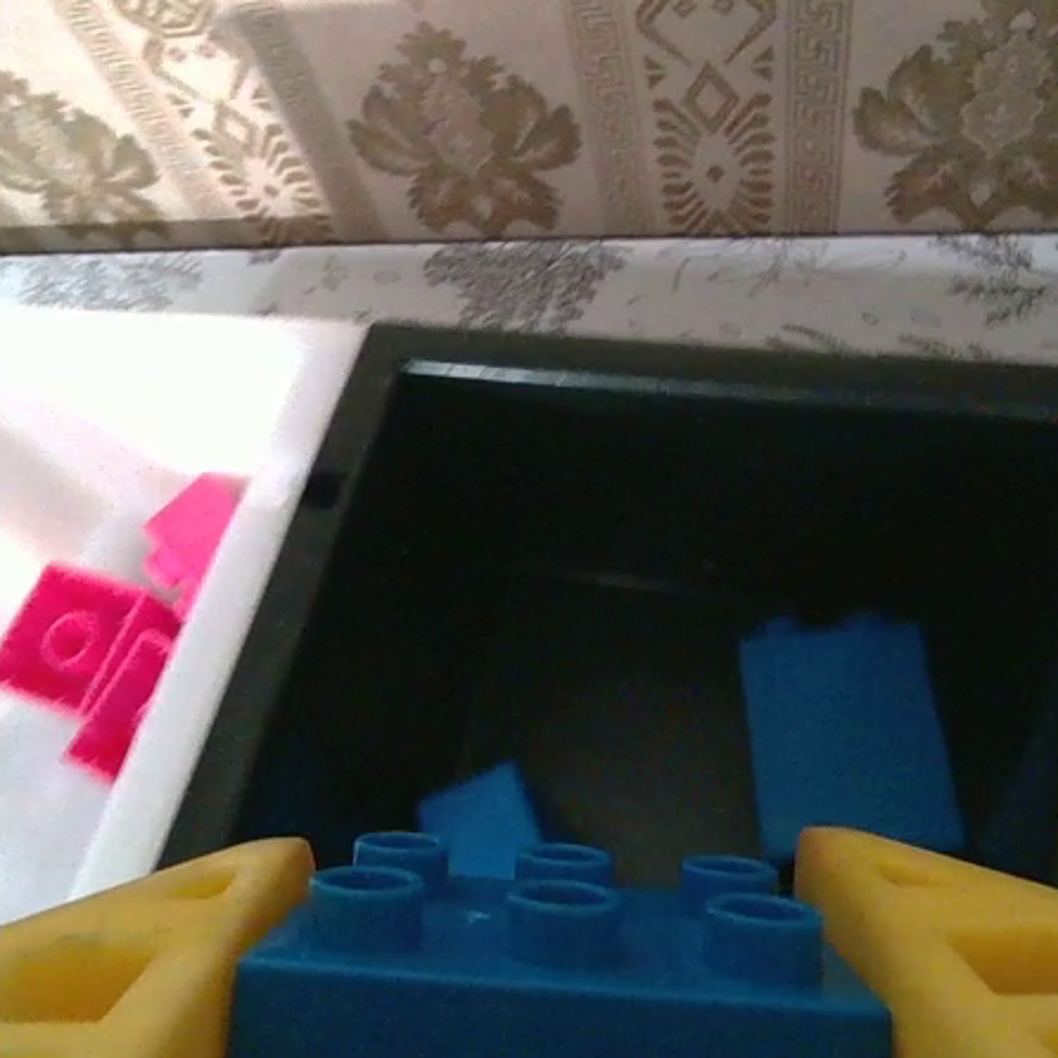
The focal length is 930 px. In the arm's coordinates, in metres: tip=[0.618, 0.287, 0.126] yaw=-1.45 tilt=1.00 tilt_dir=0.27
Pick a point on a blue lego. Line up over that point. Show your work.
Blue lego: at (558, 980)
Where the gripper would land: (552, 881)
Offset right in the image ~ 0.007 m
Offset up in the image ~ -0.012 m
Image right, in the arm's axes = (cos(yaw), sin(yaw)) = (cos(-1.45), sin(-1.45)) = (0.121, -0.993)
Image up, in the arm's axes = (-sin(yaw), cos(yaw)) = (0.993, 0.121)
Move = offset right * image right + offset up * image up = 0.007 * (0.121, -0.993) + (-0.012) * (0.993, 0.121) = (-0.011, -0.008) m
New position = tip + move = (0.618, 0.287) + (-0.011, -0.008) = (0.607, 0.279) m
Distance to move = sqrt((-0.011)**2 + (-0.008)**2) = 0.014 m
Lined up already (within 0.02 m)? 0.014 < 0.02, so yes
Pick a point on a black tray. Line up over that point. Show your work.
Black tray: at (727, 432)
Where the gripper would land: (552, 881)
Offset right in the image ~ 0.024 m
Offset up in the image ~ 0.072 m
Image right, in the arm's axes = (cos(yaw), sin(yaw)) = (cos(-1.45), sin(-1.45)) = (0.121, -0.993)
Image up, in the arm's axes = (-sin(yaw), cos(yaw)) = (0.993, 0.121)
Move = offset right * image right + offset up * image up = 0.024 * (0.121, -0.993) + 0.072 * (0.993, 0.121) = (0.074, -0.015) m
New position = tip + move = (0.618, 0.287) + (0.074, -0.015) = (0.692, 0.272) m
Distance to move = sqrt(0.074**2 + (-0.015)**2) = 0.076 m
Lined up already (within 0.02 m)? 0.076 >= 0.02, so no
